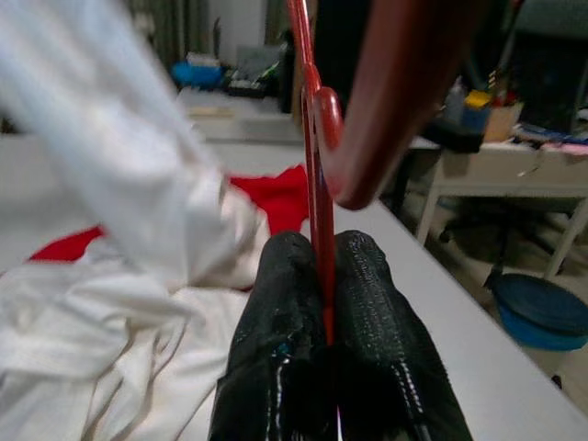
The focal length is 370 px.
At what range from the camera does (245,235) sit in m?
0.29

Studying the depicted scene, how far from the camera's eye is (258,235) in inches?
12.74

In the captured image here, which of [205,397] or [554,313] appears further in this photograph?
[554,313]

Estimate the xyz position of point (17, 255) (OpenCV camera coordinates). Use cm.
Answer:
(-27.4, 4.1, 37.4)

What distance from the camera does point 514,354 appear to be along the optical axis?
0.32m

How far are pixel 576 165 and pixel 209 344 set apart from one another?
120.9cm

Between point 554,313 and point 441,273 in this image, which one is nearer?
point 441,273

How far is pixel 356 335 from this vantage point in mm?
61

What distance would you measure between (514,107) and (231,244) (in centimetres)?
105.3

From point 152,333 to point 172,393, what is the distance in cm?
3.6

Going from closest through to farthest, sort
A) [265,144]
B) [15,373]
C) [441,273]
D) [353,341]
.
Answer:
1. [353,341]
2. [15,373]
3. [441,273]
4. [265,144]

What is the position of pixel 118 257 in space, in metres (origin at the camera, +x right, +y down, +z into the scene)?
(-0.124, 0.030, 0.265)

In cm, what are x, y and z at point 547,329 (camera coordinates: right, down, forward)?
(66.6, 29.8, 96.6)

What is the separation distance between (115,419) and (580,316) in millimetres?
1205

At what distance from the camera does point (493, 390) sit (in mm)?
279

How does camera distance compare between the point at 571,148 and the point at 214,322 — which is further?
the point at 571,148

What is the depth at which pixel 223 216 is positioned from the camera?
280 millimetres

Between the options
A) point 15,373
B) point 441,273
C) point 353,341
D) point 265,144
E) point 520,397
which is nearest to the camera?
point 353,341

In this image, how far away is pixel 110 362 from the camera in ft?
0.65

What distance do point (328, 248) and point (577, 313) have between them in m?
1.24

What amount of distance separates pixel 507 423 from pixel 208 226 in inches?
9.78

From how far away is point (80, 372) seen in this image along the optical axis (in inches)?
7.54

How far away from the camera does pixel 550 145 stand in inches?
41.26
